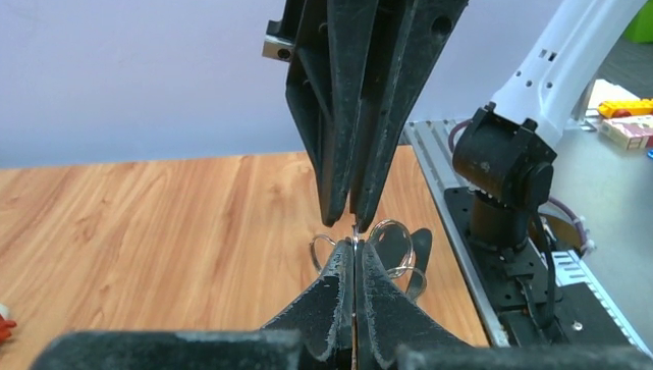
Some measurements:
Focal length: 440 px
Which is nearer to us in this shot, the spot at (x=603, y=208) or the spot at (x=313, y=24)?
The spot at (x=313, y=24).
How far apart, point to point, are the spot at (x=522, y=8) and the spot at (x=186, y=179)?
56.3 centimeters.
Need depth of the spot at (x=522, y=8) from the camera.
66.1 centimeters.
please estimate depth for the spot at (x=635, y=209)
51.8 centimeters.
Between the spot at (x=603, y=208) and the spot at (x=621, y=160), what's the distance?
14.3 centimeters.
Give me the range from the camera to the spot at (x=186, y=179).
63.3 centimeters.
